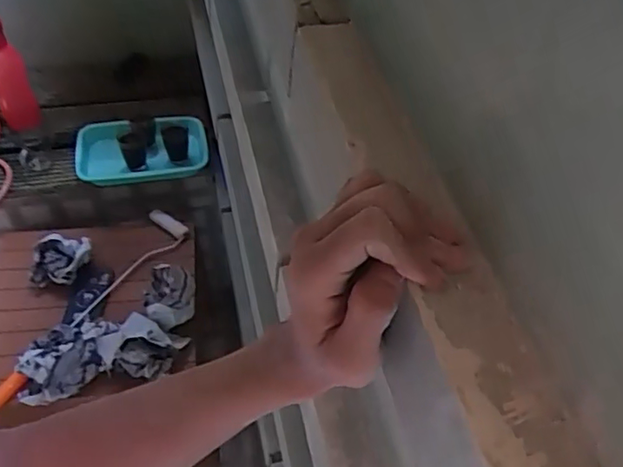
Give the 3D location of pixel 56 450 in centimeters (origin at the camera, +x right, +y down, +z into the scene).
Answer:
(-16.8, 14.3, 38.7)

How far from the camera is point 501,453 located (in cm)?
21.8

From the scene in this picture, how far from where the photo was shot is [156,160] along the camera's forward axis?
1414 mm

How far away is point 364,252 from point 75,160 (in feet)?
4.157

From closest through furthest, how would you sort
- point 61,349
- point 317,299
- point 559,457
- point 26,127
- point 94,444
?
point 559,457 → point 317,299 → point 94,444 → point 61,349 → point 26,127

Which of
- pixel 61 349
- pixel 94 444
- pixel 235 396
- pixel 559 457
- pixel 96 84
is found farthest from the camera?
pixel 96 84

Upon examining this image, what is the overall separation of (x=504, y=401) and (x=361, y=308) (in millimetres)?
71

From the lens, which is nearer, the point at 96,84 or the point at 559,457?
the point at 559,457

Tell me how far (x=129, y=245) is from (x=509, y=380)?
4.153 feet

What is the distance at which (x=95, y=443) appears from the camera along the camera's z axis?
1.256 feet

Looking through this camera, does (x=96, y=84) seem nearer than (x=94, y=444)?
No

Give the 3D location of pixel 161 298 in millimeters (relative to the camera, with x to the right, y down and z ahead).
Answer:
(-305, 131, 1190)

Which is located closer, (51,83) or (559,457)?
(559,457)

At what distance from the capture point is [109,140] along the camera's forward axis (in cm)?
137.8

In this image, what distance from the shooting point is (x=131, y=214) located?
144.3cm

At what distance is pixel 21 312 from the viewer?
127.4cm

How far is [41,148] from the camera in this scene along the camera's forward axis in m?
1.369

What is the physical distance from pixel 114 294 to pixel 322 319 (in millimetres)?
1098

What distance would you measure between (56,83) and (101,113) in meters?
0.138

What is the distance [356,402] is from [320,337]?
297 mm

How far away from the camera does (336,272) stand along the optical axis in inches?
10.55

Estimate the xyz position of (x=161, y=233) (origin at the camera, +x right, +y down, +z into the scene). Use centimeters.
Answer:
(-36.1, 0.1, 140.8)

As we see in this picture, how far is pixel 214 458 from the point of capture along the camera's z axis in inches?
60.72
